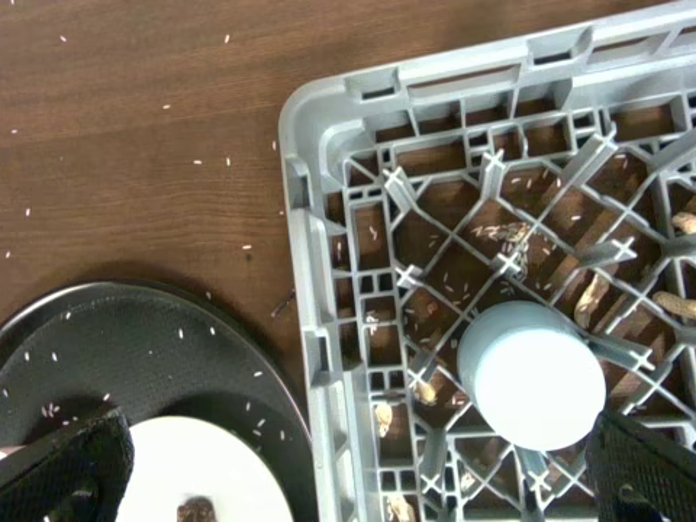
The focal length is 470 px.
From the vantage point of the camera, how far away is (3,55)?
17.75 inches

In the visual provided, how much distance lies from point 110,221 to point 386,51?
0.270 metres

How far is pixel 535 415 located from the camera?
21.0cm

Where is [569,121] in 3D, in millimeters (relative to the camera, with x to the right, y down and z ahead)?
(143, -90, 301)

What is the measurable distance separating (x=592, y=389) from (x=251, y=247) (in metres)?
0.256

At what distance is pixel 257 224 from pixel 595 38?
25.3 centimetres

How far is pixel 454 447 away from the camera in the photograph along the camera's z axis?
30.7 centimetres

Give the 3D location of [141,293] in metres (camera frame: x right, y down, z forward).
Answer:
(-0.169, 0.027, 0.386)

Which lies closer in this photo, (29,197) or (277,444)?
(277,444)

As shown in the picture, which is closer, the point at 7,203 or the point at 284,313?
the point at 284,313

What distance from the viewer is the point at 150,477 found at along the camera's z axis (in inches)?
14.64

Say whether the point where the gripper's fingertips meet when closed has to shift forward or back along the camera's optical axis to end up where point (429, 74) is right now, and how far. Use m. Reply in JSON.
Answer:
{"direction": "forward", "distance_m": 0.151}

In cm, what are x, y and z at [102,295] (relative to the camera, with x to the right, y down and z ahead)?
(-20.6, 2.9, 39.6)

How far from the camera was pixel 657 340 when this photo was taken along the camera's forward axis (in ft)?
0.958

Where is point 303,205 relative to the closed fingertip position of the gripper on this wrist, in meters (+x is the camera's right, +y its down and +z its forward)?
(-0.026, -0.066, 0.174)

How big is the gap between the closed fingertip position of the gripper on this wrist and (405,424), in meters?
0.248

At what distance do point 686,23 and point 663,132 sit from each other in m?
0.096

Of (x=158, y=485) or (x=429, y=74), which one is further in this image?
(x=158, y=485)

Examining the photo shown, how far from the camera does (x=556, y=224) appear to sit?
1.029 ft

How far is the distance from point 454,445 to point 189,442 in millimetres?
198

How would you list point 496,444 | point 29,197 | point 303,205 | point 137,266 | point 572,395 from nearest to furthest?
point 572,395 < point 303,205 < point 496,444 < point 137,266 < point 29,197

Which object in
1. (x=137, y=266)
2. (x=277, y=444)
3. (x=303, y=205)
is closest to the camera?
(x=303, y=205)

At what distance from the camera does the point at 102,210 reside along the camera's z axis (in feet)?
1.342

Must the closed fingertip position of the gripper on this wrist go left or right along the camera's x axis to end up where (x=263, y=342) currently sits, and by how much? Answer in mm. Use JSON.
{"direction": "left", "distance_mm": 66}

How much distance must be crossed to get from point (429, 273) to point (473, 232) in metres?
0.041

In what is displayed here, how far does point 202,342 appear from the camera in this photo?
0.371 meters

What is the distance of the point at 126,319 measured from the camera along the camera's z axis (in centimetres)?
39.0
